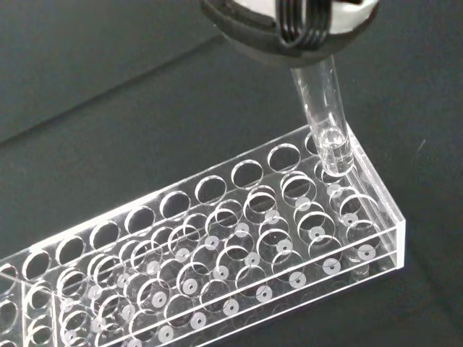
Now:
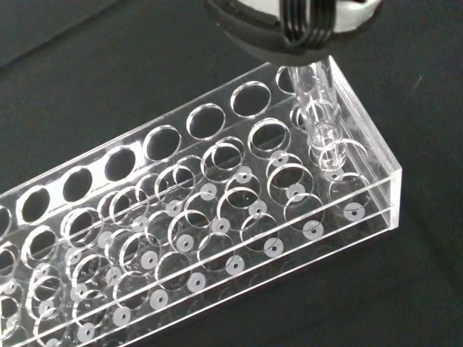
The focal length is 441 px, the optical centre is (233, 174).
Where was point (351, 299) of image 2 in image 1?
[363, 327]
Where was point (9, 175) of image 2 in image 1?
[65, 208]
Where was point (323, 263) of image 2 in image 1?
[338, 295]
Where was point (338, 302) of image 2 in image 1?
[352, 329]
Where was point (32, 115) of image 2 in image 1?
[88, 157]
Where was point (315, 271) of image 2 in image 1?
[333, 301]
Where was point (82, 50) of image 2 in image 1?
[132, 102]
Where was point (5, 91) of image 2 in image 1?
[63, 135]
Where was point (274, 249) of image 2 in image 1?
[298, 281]
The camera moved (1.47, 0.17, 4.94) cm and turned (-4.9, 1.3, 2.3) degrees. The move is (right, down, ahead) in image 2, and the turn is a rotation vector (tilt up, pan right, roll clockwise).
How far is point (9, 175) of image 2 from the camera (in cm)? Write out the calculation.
Same point in image 1: (65, 208)
Lens distortion: small
With the camera's turn undone = (65, 208) rotated by (4.9, -1.3, -2.3) degrees = (55, 177)
Parallax in x = 55 - 9 = 46 px
Pixels from centre = 55 - 233 = -178 px
Depth = (focal length * move right - pixels from centre * move ahead) / parallax = (441 * 1.47 - (-178) * 4.94) / 46 = (648.27 - (-879.32)) / 46 = 1527.59 / 46 = 33.2 cm
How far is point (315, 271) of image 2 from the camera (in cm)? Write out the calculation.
Same point in image 1: (333, 301)
Lens distortion: small
With the camera's turn undone = (333, 301) rotated by (4.9, -1.3, -2.3) degrees = (325, 257)
Parallax in y = 257 - 271 = -14 px
Pixels from centre = 257 - 174 = 83 px
Depth = (focal length * move down - pixels from centre * move ahead) / parallax = (441 * 0.17 - 83 * 4.94) / (-14) = (74.97 - 410.02) / (-14) = -335.05 / (-14) = 23.9 cm
